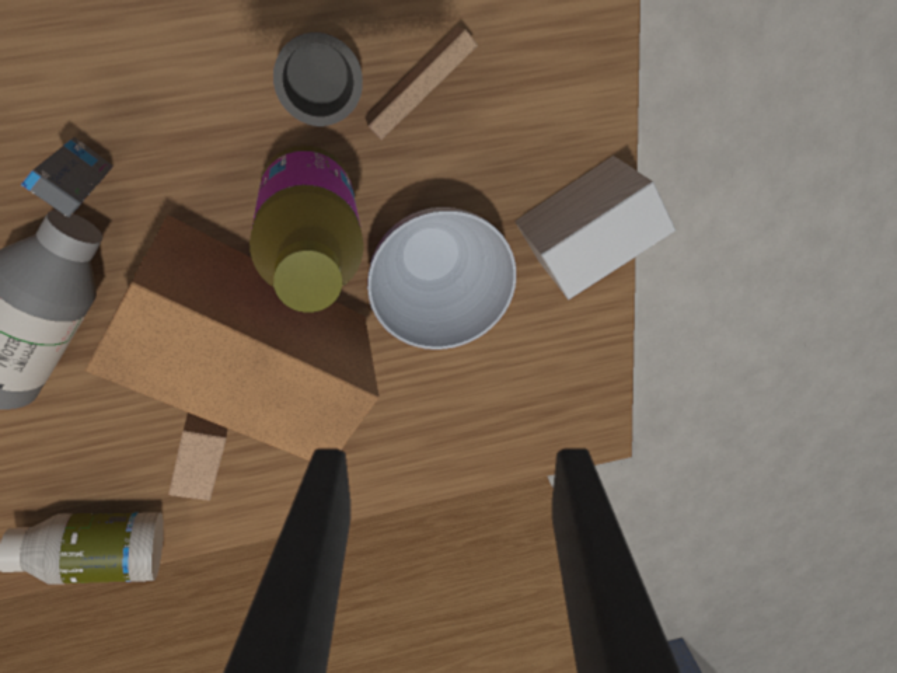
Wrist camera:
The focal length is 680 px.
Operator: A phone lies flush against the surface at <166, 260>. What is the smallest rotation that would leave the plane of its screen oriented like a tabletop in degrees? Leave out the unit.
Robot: 90
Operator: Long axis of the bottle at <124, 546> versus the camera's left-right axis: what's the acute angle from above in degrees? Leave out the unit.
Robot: 9
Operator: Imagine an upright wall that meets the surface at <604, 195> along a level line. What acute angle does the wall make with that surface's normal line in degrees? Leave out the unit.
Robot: 90
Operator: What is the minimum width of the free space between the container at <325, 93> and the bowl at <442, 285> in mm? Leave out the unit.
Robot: 65
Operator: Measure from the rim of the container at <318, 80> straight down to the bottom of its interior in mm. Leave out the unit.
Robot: 25
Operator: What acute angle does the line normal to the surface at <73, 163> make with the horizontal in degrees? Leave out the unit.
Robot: 0
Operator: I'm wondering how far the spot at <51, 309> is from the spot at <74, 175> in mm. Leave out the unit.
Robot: 77
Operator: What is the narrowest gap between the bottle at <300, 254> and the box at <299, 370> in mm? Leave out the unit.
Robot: 29
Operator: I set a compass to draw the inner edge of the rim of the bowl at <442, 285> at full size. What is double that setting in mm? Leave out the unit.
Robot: 89
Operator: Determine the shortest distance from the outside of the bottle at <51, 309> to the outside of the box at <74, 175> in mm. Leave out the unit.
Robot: 23
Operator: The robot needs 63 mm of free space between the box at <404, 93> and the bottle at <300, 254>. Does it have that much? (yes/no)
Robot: No.
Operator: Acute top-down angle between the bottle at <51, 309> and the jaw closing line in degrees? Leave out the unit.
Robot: 52
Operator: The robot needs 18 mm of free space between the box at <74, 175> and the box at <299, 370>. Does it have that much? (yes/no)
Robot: Yes.
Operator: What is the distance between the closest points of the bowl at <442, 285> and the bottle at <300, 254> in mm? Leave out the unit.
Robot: 17
